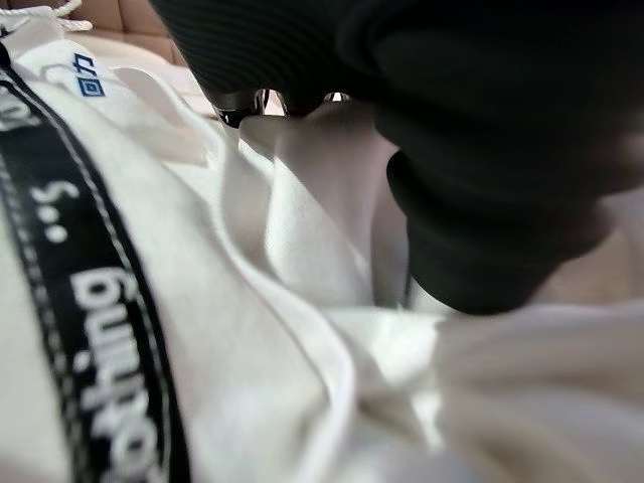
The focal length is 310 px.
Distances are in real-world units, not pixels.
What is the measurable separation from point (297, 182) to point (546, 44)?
0.052m

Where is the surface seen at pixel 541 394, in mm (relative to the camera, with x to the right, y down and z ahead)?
(50, 33, 76)

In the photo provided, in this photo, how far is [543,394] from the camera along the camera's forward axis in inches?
2.98

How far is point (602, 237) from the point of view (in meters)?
0.063

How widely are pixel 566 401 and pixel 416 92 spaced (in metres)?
0.076

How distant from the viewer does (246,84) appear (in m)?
0.077

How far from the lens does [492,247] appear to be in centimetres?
6.4

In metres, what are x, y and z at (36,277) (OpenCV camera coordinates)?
(-0.070, 0.004, 0.075)

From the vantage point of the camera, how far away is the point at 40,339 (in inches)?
2.69

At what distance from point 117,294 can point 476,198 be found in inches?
3.32

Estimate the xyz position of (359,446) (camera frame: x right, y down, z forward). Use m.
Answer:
(0.006, 0.043, 0.072)

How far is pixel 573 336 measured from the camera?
0.074 meters

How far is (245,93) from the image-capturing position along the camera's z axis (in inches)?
3.14

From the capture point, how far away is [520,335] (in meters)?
0.074

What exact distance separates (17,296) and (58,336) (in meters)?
0.014

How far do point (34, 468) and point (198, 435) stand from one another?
0.097 ft

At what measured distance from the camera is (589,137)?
45mm

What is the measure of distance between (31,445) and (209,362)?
35 mm
